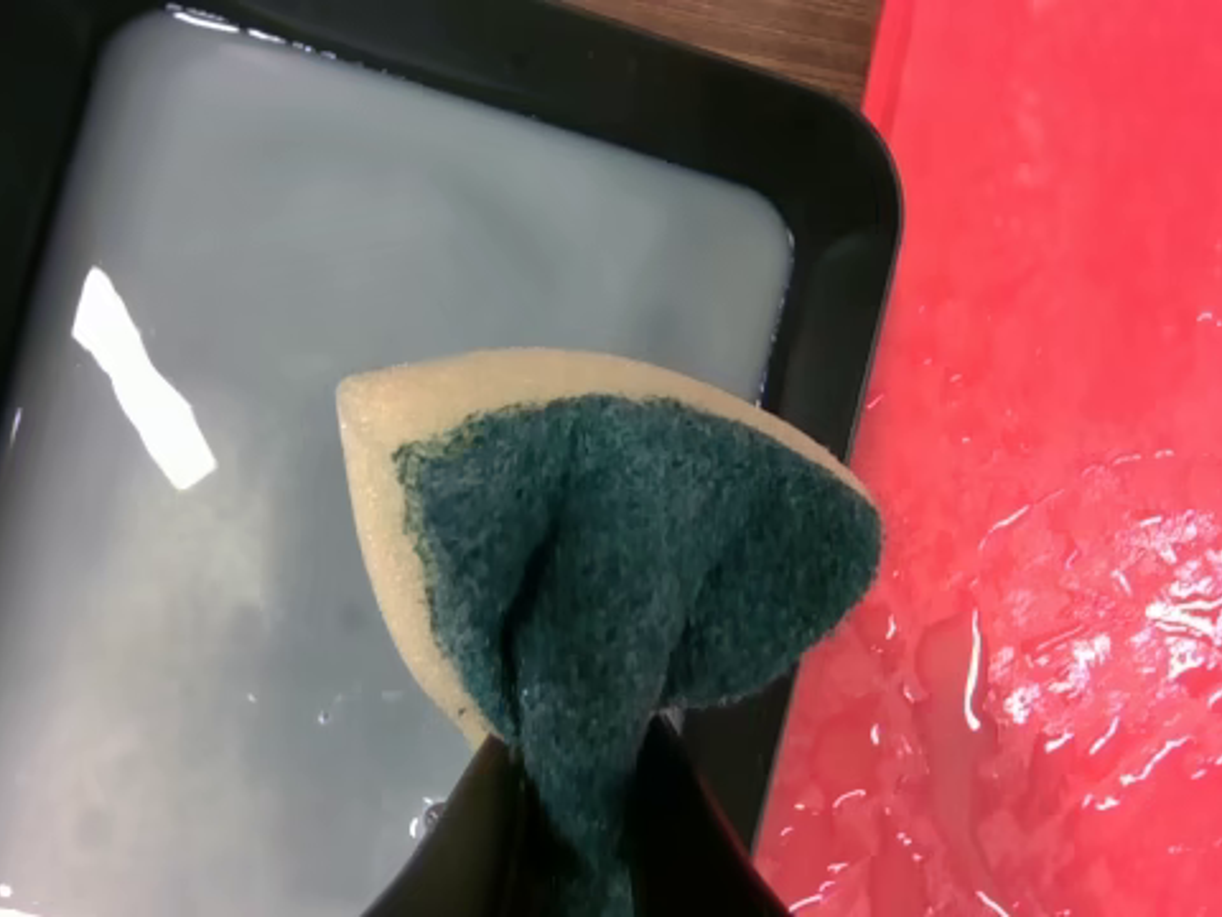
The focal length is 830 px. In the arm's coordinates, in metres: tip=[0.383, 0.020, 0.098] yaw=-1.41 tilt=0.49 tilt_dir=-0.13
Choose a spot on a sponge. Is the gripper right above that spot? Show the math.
Sponge: pixel (622, 536)
Where the gripper would land: (577, 752)
Offset right in the picture: about 0.001 m
Offset up in the picture: about 0.026 m
Picture right, in the arm's axes = (cos(yaw), sin(yaw)) = (cos(-1.41), sin(-1.41)) = (0.160, -0.987)
Picture up, in the arm's axes = (-sin(yaw), cos(yaw)) = (0.987, 0.160)
Move = offset right * picture right + offset up * picture up = 0.001 * (0.160, -0.987) + 0.026 * (0.987, 0.160) = (0.026, 0.003) m
New position = tip + move = (0.383, 0.020) + (0.026, 0.003) = (0.409, 0.023) m
Length of the move = sqrt(0.026^2 + 0.003^2) = 0.026 m
Lined up (within 0.02 m)? 0.026 >= 0.02, so no
